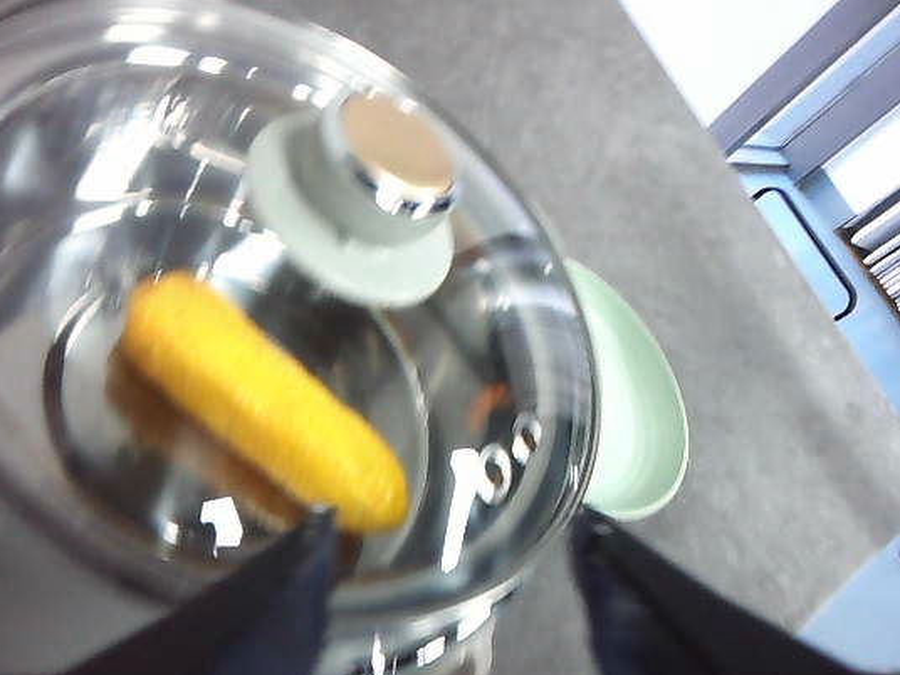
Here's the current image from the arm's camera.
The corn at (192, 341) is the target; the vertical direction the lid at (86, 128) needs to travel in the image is down.
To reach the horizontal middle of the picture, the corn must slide right.
